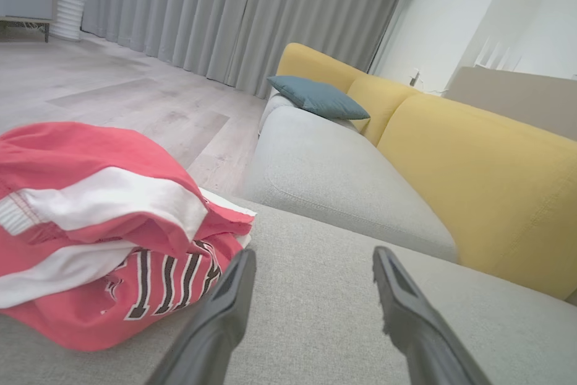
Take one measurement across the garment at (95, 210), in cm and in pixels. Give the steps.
Real size ~ 15.7 cm
Edge pixels: (62, 344), (116, 128)
Size in pixels = sqrt((116 - 62)**2 + (344 - 128)**2) = 223 px
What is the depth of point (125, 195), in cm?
15.8
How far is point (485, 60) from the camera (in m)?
1.70
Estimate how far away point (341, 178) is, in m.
0.78
